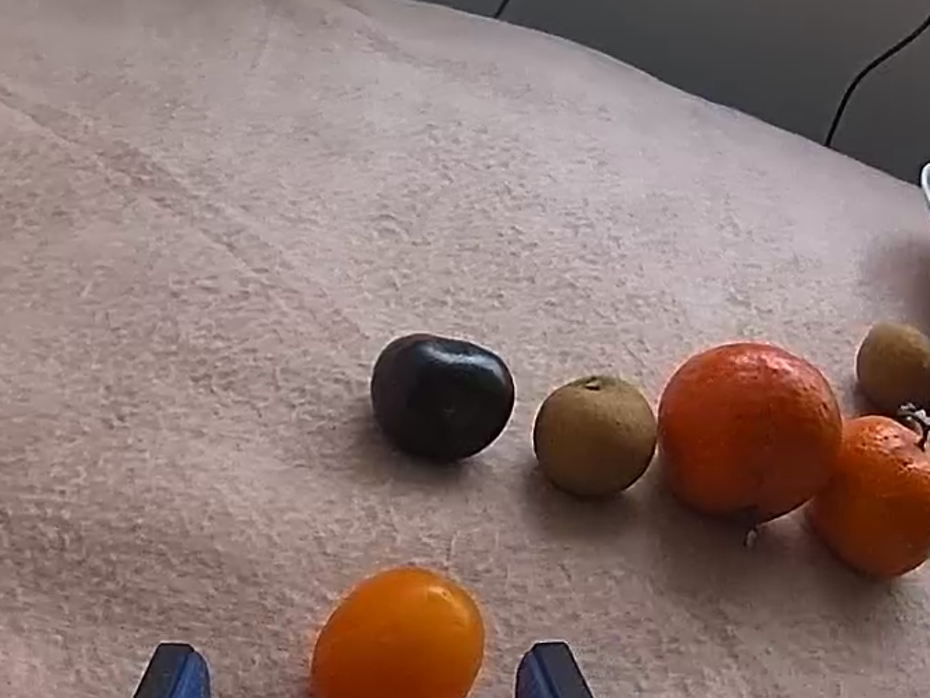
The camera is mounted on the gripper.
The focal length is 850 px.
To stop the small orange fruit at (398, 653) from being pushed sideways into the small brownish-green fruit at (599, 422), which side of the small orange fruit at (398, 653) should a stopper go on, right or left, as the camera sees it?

Right.

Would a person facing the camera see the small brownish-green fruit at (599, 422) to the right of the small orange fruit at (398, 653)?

No.

